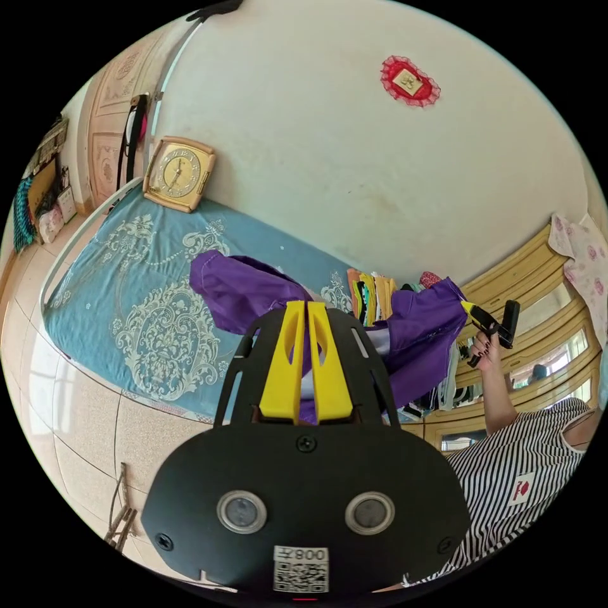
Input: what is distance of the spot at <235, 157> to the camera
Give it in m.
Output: 0.567
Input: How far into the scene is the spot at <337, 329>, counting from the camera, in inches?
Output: 3.9
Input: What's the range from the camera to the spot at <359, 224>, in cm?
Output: 83.9
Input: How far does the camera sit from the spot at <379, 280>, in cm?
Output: 82.9
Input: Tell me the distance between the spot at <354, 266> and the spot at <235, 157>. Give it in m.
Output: 0.895
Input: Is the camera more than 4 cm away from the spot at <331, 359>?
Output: yep
